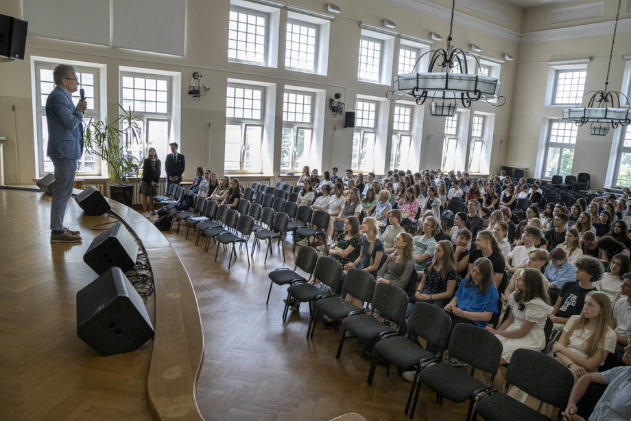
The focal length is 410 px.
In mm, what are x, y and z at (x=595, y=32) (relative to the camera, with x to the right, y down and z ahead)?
(10562, -6697, 15406)

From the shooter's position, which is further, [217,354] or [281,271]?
[281,271]

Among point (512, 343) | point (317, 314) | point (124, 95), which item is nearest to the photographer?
point (512, 343)

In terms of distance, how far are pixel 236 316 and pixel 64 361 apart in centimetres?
249

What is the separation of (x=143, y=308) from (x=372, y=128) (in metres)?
13.3

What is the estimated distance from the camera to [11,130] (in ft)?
29.3

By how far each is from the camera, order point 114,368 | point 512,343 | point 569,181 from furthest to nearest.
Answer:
point 569,181, point 512,343, point 114,368

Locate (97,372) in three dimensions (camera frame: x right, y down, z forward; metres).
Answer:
(-1.21, 0.90, 2.26)

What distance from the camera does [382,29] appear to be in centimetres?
1366

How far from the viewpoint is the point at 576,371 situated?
122 inches

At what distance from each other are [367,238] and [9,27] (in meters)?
4.74

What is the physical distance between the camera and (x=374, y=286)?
4.29 m

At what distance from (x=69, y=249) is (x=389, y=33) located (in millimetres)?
12733

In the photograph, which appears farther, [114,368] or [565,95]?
[565,95]

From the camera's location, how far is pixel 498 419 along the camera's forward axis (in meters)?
2.72

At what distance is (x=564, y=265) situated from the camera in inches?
185

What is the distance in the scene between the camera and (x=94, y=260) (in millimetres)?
3416

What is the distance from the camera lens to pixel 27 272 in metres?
3.37

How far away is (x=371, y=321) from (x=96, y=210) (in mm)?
3997

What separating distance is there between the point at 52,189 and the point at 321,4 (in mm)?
9360

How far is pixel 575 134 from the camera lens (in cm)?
1638

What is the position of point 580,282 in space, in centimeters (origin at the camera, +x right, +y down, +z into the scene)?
(260, 71, 401)

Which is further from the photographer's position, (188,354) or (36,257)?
(36,257)
